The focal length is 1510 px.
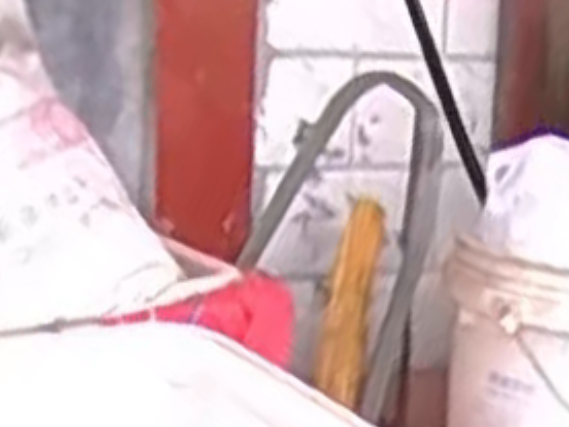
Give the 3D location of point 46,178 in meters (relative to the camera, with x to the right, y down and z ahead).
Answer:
(-0.200, -0.029, 1.281)

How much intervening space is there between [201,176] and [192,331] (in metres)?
0.467

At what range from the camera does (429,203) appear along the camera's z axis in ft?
4.948

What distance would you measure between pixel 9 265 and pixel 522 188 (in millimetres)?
461

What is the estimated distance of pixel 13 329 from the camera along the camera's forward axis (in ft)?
4.194

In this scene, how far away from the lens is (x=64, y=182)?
50.92 inches

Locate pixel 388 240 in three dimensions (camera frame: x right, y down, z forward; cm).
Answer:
(12.0, 3.1, 173.6)

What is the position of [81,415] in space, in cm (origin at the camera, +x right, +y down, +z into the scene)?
(-16.4, 16.4, 122.6)

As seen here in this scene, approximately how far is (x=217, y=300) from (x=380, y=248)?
41.0 centimetres

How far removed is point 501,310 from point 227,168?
497 mm

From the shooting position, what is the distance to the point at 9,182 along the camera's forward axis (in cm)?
125.2

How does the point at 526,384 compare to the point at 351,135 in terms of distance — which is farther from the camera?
the point at 351,135

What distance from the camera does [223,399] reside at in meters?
1.233

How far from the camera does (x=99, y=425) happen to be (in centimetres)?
122.8

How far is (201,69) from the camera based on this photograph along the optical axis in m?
1.703

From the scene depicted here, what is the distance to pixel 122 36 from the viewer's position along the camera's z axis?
167.4 centimetres

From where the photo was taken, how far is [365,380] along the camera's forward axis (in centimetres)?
154.5

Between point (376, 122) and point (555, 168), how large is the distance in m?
0.458

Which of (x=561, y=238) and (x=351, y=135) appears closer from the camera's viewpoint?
(x=561, y=238)

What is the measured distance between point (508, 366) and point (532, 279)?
0.275 feet
